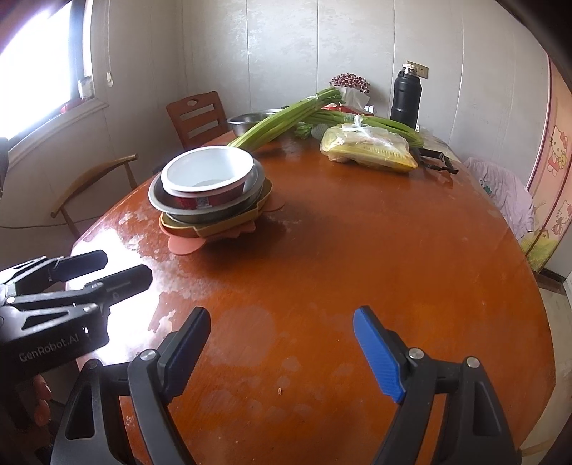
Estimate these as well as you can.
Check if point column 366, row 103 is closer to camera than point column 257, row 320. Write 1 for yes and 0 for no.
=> 0
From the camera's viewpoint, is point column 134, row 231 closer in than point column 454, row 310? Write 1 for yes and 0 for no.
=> 0
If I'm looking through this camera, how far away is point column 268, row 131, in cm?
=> 44.6 centimeters
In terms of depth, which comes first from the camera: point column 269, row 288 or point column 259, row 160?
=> point column 269, row 288
